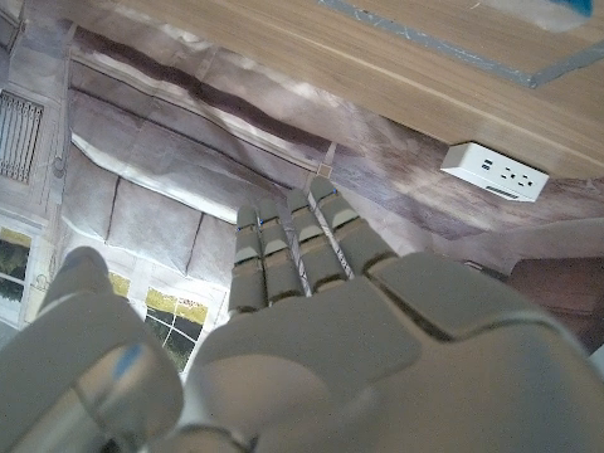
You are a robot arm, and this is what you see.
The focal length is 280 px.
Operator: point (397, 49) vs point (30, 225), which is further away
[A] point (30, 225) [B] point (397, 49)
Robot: [A]
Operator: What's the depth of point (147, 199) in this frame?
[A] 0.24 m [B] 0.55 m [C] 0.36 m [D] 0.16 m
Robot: [B]
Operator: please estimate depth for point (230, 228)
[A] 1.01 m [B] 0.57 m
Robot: [B]
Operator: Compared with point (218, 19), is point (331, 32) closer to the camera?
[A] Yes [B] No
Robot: [A]
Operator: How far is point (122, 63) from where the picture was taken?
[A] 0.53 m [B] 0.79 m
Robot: [A]
